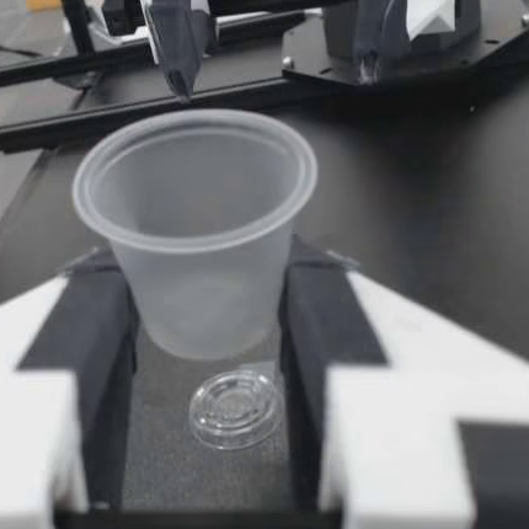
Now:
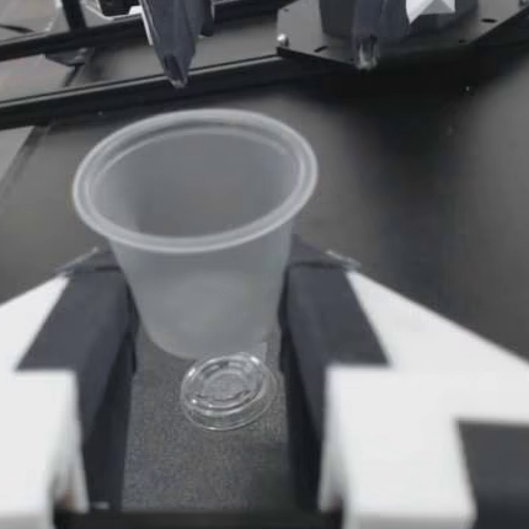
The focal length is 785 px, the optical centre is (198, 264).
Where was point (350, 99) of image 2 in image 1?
[355, 119]
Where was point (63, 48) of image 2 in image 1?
[71, 72]
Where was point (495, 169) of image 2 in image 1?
[499, 188]
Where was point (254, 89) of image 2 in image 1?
[260, 110]
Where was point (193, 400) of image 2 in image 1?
[202, 419]
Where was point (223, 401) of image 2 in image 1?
[232, 421]
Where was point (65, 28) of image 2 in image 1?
[74, 53]
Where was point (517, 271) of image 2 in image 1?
[522, 289]
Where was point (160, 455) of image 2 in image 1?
[169, 475]
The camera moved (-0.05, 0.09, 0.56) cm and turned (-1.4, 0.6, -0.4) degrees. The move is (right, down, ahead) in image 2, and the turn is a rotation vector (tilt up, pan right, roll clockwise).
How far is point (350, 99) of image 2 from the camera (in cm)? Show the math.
In image 1: (355, 119)
Lens distortion: small
Corrected for the turn = (355, 119) rotated by (1.4, -0.6, 0.4) degrees = (348, 100)
Parallax in x = 348 - 350 = -2 px, too small to triangulate
Depth by eye ~ 60.7 cm
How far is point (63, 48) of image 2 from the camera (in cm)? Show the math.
In image 1: (71, 72)
Lens distortion: small
Corrected for the turn = (71, 72) rotated by (1.4, -0.6, 0.4) degrees = (63, 50)
Parallax in y = 50 - 48 = 2 px, too small to triangulate
Depth by eye ~ 87.6 cm
